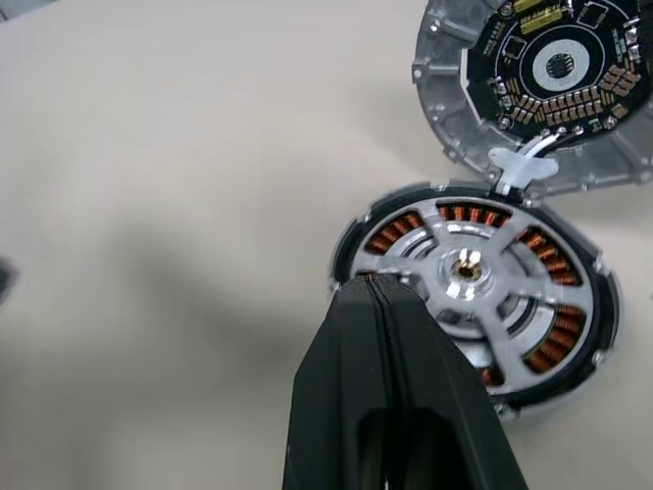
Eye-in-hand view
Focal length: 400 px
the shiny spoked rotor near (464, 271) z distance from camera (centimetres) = 14.0
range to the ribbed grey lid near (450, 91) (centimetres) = 14.4
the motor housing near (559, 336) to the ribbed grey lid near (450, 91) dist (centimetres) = 9.0
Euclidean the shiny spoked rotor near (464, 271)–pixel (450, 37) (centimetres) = 7.8
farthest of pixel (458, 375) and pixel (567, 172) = pixel (567, 172)
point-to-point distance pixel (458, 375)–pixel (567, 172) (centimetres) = 10.9
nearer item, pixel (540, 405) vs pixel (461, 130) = pixel (540, 405)
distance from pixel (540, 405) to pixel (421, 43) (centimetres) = 11.8
